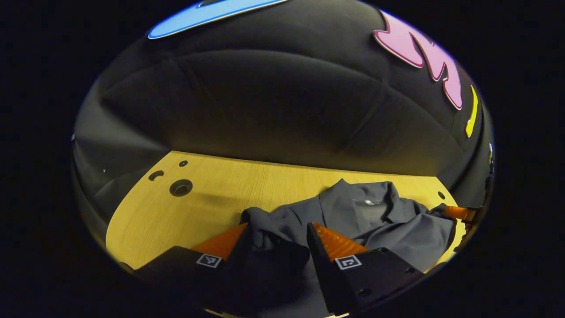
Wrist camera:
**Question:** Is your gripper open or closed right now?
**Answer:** It's open.

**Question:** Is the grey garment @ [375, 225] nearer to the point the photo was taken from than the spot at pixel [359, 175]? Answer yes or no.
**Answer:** Yes

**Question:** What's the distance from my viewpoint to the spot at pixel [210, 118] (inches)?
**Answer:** 9.2 in

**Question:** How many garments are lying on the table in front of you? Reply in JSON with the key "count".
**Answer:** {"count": 1}

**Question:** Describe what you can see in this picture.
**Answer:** A dark grey garment lies crumpled on a light wooden table in front of my gripper, with a black cloth backdrop behind it that has colourful shapes on it.

